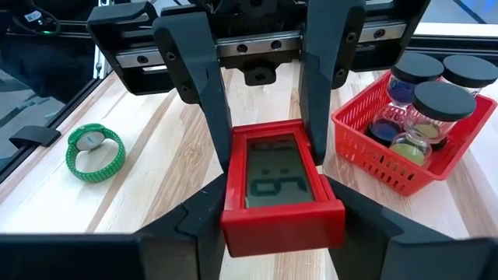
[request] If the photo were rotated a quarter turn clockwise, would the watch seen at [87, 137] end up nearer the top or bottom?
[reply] top
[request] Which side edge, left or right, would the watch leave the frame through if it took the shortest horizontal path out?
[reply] left
